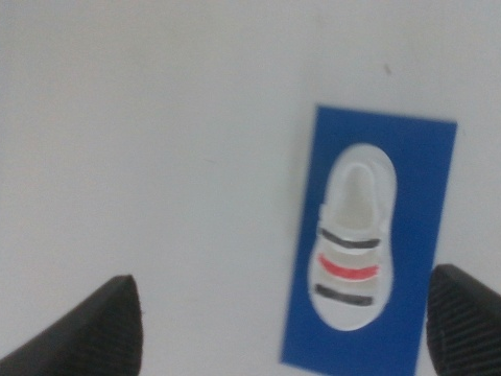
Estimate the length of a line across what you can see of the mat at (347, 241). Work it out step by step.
Real size ≈ 9.6 cm
Edges: (299, 235), (434, 254)
Apparent size = √((434 − 299)² + (254 − 235)²) = 136 px
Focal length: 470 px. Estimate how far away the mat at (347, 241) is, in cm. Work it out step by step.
Distance from the camera = focal length × real size ÷ apparent size = 470 × 9.6 ÷ 136 = 33.2 cm
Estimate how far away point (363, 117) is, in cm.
34.1
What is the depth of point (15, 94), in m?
0.439
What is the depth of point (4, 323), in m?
0.448
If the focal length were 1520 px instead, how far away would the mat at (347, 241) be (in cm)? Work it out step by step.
Distance from the camera = focal length × real size ÷ apparent size = 1520 × 9.6 ÷ 136 = 107.3 cm
